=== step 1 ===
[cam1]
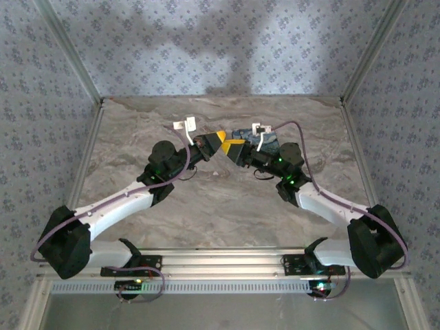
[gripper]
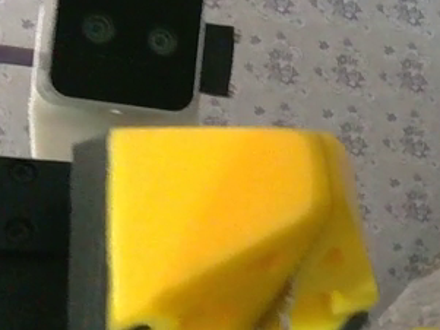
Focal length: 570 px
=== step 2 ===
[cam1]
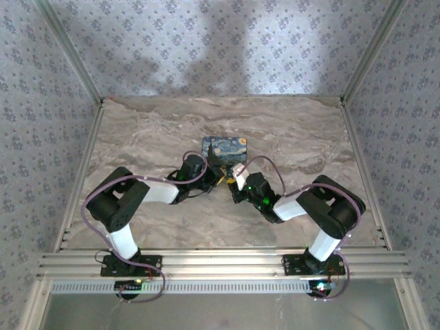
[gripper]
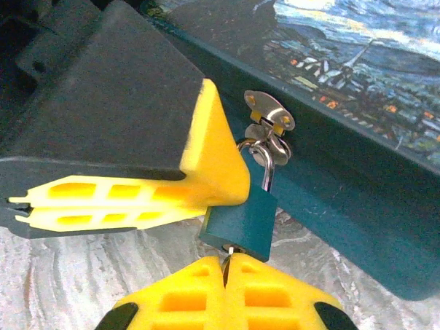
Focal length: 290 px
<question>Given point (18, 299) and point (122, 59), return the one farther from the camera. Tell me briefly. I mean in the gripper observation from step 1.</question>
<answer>Point (122, 59) is farther.</answer>
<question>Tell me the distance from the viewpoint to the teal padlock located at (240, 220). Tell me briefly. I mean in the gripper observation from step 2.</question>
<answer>9.4 centimeters from the camera.</answer>
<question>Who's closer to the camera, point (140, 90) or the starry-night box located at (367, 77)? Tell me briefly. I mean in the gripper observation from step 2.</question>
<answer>Going with point (140, 90).</answer>
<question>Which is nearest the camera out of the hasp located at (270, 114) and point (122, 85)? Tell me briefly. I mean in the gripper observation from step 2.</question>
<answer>Point (122, 85) is closer.</answer>
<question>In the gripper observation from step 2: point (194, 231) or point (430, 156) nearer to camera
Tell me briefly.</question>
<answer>Point (430, 156), I think.</answer>
